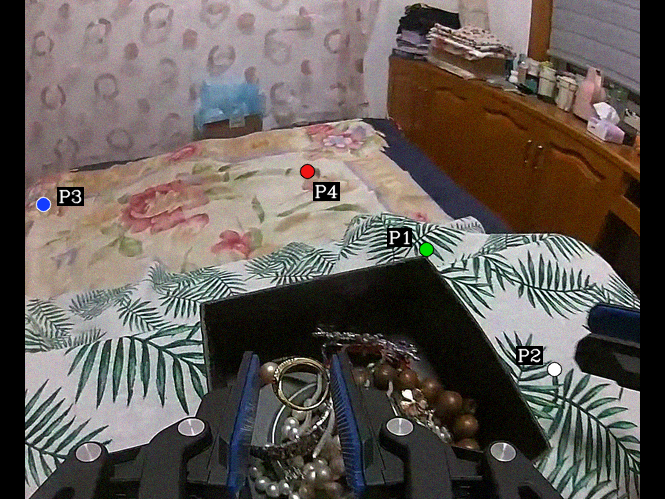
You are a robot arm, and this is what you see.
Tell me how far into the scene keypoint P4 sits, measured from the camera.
1036 millimeters

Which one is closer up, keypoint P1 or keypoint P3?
Keypoint P1

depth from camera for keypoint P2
199 millimeters

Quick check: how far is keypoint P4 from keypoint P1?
623 millimeters

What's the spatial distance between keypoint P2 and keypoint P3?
1287 millimeters

